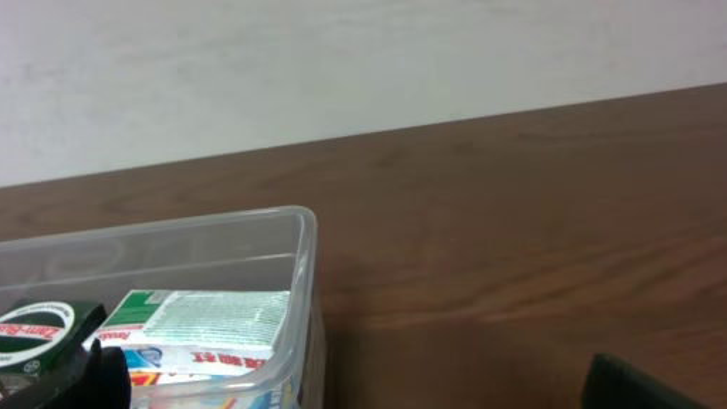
### Can you tell if pixel (88, 12) is closer to the camera than pixel (635, 304)? True or false?
false

### How far does the camera sit from pixel (256, 333)?
approximately 25.3 centimetres

### In terms of depth, which comes first from the camera: pixel (433, 73) or pixel (172, 271)?
pixel (172, 271)

### depth of pixel (463, 85)
approximately 56.9 centimetres

### Report the depth value at pixel (95, 375).
approximately 8.2 centimetres

### Based on this photo, what's the distance between pixel (256, 333) and pixel (463, 85)?
approximately 42.3 centimetres

